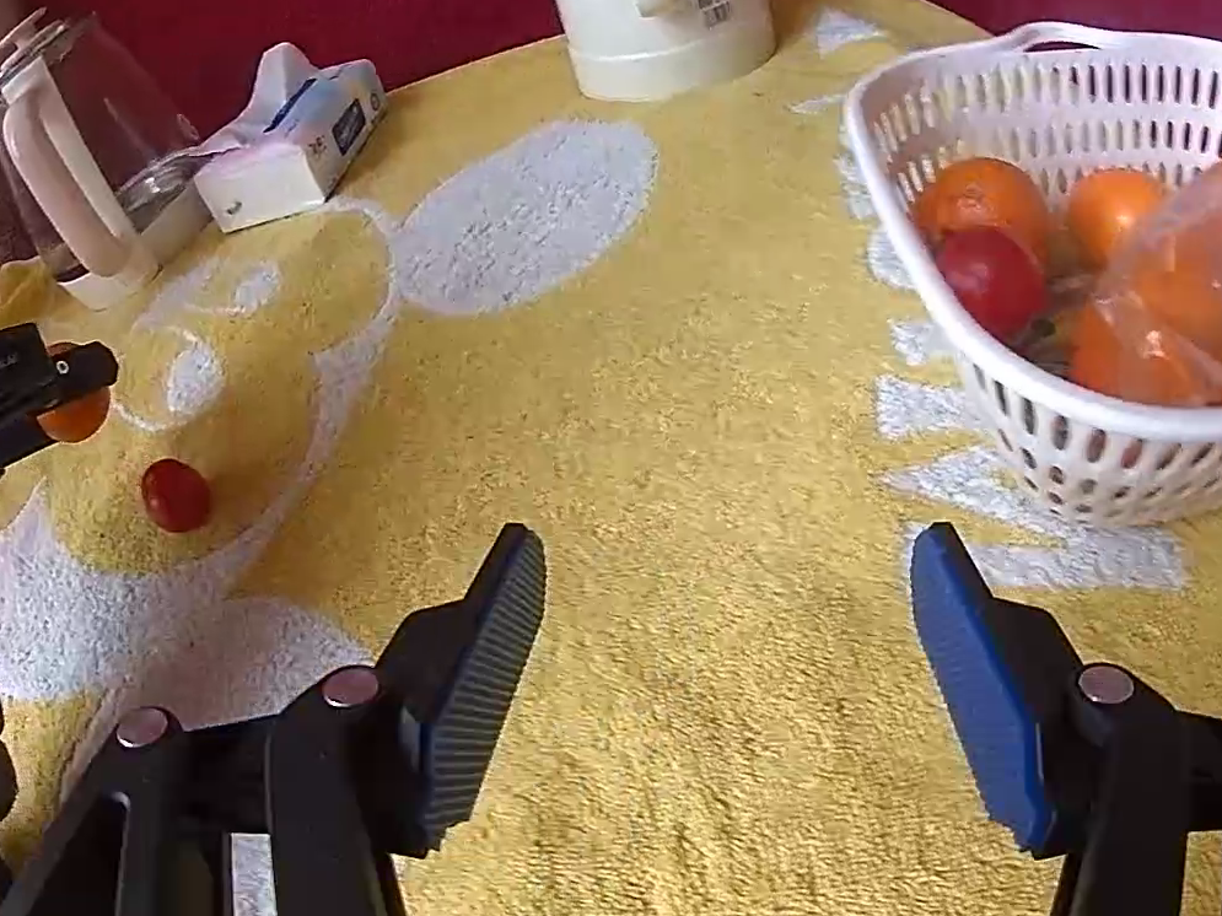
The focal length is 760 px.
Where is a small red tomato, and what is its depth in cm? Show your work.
Position in the image: (999, 284)
Opposite edges: (953, 232), (1030, 320)
Span in pixels = sqrt((1030 - 953)^2 + (320 - 232)^2) = 117 px
Real span: about 2.8 cm
Distance = focal length * real span / span in pixels = 760 * 2.8 / 117 = 18.2 cm
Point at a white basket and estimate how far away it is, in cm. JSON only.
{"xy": [1190, 85], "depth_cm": 21.5}
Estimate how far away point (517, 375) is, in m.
0.253
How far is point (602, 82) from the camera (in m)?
0.416
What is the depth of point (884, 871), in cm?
12.0
